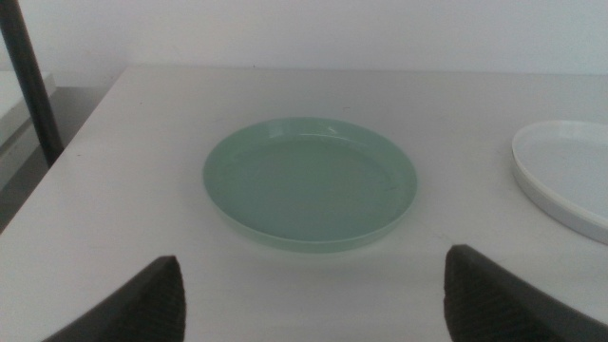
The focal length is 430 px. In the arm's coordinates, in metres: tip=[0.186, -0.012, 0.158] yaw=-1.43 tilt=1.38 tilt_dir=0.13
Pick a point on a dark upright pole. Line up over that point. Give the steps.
Dark upright pole: at (28, 77)
Going straight down, the gripper lands: below the image
Error right in the image ≈ -0.231 m
Error up in the image ≈ 0.268 m
Image right, in the arm's axes = (cos(yaw), sin(yaw)) = (cos(-1.43), sin(-1.43)) = (0.140, -0.990)
Image up, in the arm's axes = (-sin(yaw), cos(yaw)) = (0.990, 0.140)
Move = error right × image right + error up × image up = -0.231 × (0.140, -0.990) + 0.268 × (0.990, 0.140) = (0.233, 0.266) m
Target = tip + move = (0.186, -0.012) + (0.233, 0.266) = (0.419, 0.254) m
Distance to move = √(0.233² + 0.266²) = 0.354 m
Already lined up (within 0.02 m)? 0.354 ≥ 0.02, so no
